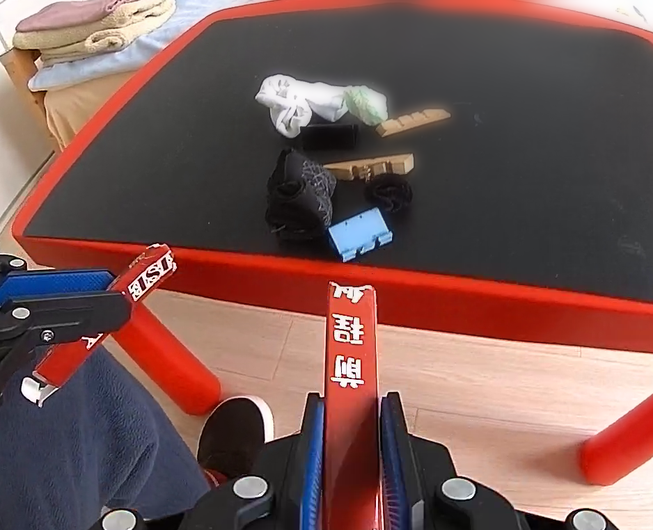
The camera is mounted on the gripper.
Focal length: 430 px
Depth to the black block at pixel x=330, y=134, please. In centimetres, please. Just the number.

30.5

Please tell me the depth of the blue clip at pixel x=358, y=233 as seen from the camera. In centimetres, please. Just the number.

24.0

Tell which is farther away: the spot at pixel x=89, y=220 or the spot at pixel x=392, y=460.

spot at pixel x=89, y=220

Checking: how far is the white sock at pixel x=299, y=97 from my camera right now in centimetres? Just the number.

31.2

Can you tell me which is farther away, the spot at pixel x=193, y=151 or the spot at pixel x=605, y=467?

spot at pixel x=605, y=467

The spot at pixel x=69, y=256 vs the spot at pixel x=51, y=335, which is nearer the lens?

spot at pixel x=51, y=335

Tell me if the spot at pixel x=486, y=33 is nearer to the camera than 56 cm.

Yes.

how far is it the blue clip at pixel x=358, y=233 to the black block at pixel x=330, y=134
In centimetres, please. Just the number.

10.2

